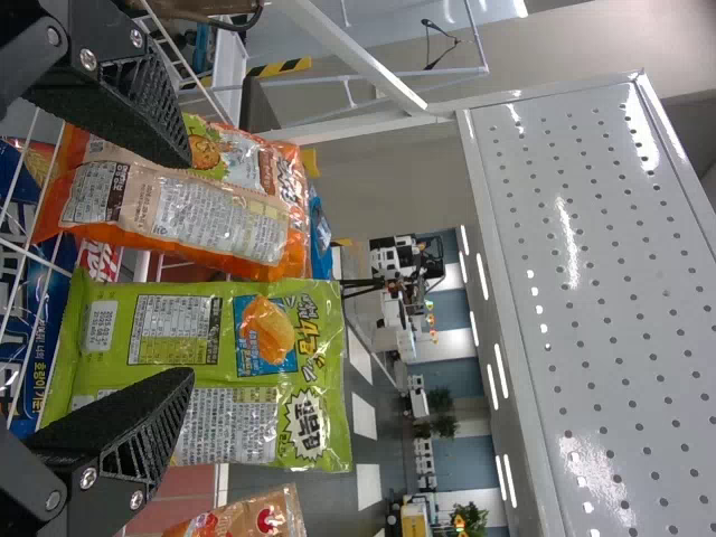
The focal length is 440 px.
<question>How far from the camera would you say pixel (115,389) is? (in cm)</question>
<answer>The camera is 32.1 cm from pixel (115,389).</answer>
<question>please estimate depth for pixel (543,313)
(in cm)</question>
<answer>Depth: 36.0 cm.</answer>
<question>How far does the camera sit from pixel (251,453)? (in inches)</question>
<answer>About 13.1 in.</answer>
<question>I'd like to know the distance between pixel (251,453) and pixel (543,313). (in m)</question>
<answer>Roughly 0.256 m in a straight line.</answer>
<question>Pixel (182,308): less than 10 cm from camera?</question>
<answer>No</answer>
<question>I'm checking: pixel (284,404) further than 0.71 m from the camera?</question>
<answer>No</answer>
